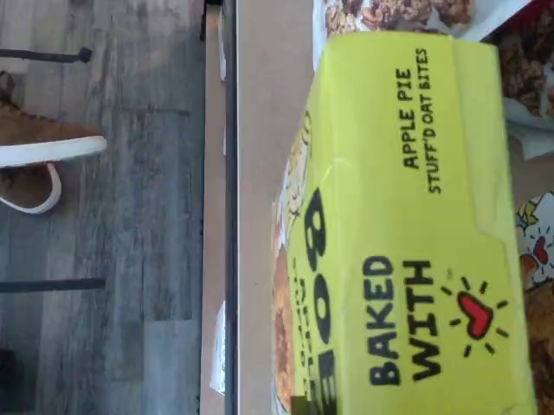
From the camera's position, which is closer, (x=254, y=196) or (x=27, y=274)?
(x=254, y=196)

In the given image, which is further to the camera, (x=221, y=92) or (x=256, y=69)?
(x=221, y=92)

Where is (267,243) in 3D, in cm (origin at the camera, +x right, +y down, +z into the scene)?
(-0.9, 1.4, 27.7)

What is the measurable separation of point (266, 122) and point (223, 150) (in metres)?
0.679

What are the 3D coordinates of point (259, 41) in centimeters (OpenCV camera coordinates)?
(-1.5, -10.5, 31.2)

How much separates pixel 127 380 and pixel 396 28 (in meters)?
0.828

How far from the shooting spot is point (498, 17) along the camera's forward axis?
0.654 feet

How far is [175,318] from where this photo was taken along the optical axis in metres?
0.951

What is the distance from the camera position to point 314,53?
1.016 feet

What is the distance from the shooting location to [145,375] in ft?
3.001

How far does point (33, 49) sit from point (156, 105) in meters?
0.266

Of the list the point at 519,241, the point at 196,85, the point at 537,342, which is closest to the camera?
the point at 537,342

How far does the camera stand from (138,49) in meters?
1.095

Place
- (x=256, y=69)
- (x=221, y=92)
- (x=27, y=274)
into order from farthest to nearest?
(x=221, y=92) → (x=27, y=274) → (x=256, y=69)

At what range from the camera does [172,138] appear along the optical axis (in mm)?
1051

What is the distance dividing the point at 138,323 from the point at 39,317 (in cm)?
16.6

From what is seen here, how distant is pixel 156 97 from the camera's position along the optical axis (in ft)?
3.511

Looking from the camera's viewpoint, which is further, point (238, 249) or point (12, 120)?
point (12, 120)

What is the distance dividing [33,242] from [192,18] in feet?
1.880

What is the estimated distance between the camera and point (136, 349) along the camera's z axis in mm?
924

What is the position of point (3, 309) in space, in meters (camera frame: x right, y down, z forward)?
(-0.484, 0.160, 0.905)

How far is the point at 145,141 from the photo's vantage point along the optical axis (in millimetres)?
1038

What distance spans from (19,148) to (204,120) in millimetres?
360
